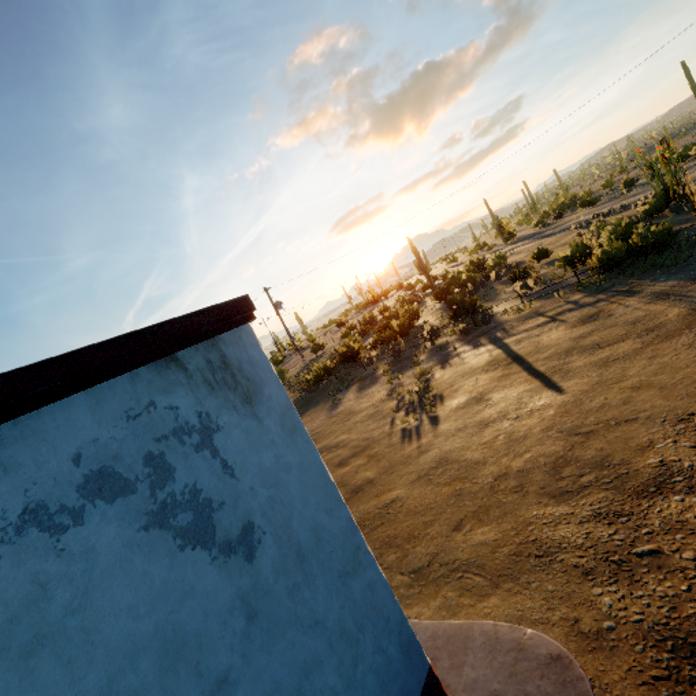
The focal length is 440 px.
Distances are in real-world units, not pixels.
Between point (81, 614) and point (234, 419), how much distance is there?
1722 millimetres

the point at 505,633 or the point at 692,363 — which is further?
the point at 692,363

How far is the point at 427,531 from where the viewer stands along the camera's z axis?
8480 millimetres

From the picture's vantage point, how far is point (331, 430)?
19445 mm

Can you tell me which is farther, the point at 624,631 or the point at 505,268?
the point at 505,268

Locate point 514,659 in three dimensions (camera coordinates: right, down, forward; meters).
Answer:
(1.90, 3.60, 5.16)

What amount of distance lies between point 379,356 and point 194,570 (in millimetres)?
28426

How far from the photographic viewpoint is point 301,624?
3497 mm

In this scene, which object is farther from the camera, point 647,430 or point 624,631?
point 647,430

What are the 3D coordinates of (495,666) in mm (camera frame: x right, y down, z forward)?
(1693, 3705, 5173)

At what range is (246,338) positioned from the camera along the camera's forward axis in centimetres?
420

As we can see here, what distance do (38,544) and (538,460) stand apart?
875 cm

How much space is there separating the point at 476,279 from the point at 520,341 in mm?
21952

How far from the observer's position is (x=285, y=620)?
3389 millimetres

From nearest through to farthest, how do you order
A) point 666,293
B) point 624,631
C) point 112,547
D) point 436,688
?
point 112,547 → point 436,688 → point 624,631 → point 666,293

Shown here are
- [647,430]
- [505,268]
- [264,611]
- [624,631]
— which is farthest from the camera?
[505,268]

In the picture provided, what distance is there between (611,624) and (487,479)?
13.8ft

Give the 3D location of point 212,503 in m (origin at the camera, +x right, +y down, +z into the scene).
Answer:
(-1.04, 1.20, 3.25)

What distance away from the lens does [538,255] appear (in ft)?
120

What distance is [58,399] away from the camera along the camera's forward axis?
259 centimetres

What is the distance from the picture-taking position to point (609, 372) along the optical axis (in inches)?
459

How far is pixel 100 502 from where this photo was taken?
262cm

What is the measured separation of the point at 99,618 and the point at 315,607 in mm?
1835
